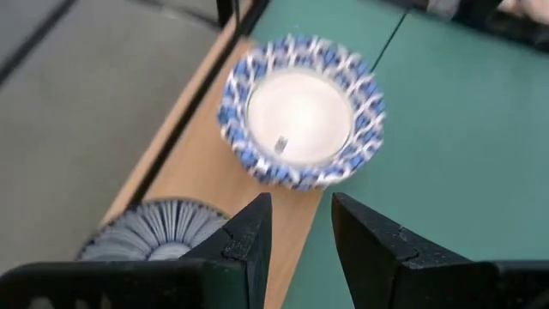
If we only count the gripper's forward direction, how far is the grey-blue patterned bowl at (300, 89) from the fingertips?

Close to 0.272 meters.

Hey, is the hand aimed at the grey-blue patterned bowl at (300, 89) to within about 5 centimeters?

yes

